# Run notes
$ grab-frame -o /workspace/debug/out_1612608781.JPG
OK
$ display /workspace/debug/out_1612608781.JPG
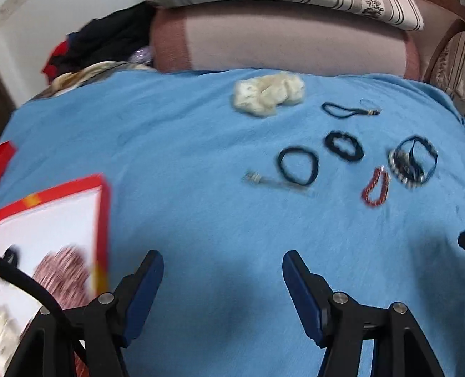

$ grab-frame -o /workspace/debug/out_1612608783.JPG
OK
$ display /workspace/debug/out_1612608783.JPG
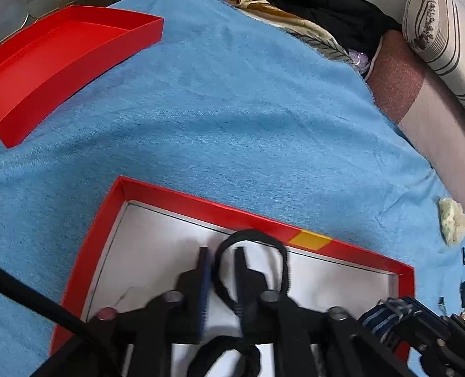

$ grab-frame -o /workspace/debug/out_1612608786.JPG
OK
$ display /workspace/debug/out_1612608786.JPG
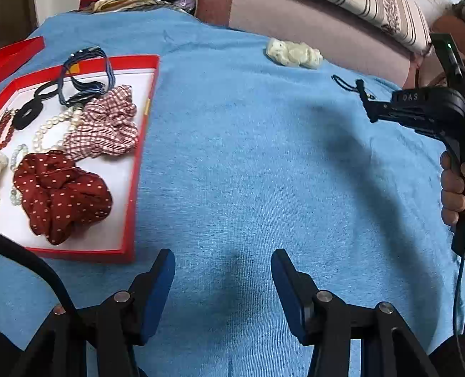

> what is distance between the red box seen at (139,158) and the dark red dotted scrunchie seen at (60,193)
~7.0cm
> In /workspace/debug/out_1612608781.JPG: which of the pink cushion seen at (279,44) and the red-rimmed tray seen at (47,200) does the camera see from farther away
the pink cushion
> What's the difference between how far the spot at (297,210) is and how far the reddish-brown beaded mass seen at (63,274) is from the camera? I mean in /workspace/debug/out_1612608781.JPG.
~7.7cm
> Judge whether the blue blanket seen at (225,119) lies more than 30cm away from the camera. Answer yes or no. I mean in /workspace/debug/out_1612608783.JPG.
no
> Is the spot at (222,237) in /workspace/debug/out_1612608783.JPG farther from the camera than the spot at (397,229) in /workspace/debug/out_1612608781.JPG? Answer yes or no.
no
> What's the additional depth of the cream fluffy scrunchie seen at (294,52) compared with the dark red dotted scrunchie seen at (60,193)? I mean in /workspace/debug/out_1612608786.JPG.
~24.3cm
